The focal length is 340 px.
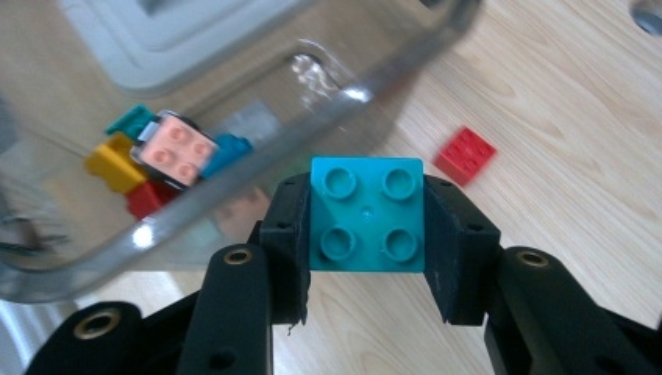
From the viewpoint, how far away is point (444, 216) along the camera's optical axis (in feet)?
0.268

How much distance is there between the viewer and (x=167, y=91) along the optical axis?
28.8 centimetres

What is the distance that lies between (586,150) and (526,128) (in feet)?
0.154

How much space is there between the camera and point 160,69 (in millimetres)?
289

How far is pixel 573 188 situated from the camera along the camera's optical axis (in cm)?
25.3

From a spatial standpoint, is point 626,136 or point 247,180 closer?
point 247,180

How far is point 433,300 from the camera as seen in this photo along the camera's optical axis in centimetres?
22.8

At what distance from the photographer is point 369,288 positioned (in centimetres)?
23.2

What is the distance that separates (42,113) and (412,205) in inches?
13.10

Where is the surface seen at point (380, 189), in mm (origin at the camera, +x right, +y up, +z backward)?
(14, -1, -98)

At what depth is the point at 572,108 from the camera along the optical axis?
27.7 centimetres

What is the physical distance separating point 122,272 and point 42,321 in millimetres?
174

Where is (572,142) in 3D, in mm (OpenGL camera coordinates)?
(191, 35, -266)

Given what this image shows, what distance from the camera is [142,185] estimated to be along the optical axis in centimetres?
21.9

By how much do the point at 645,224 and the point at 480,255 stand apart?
26.0 centimetres

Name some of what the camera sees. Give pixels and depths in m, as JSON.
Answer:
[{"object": "teal brick", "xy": [367, 213], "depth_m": 0.097}, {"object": "red brick", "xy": [464, 153], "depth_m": 0.245}]

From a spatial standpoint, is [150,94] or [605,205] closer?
[605,205]

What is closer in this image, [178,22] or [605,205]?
[605,205]
